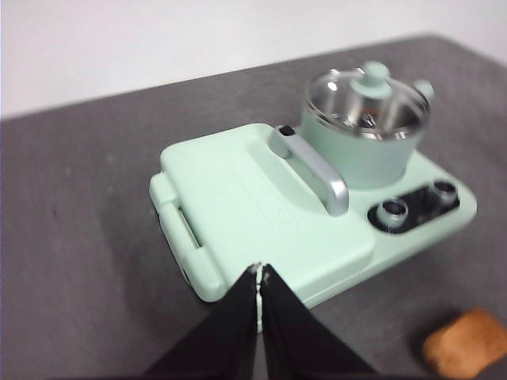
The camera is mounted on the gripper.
* **object length the lid located at 361,102:** 158 millimetres.
* **camera-to-lid located at 361,102 distance:** 447 millimetres.
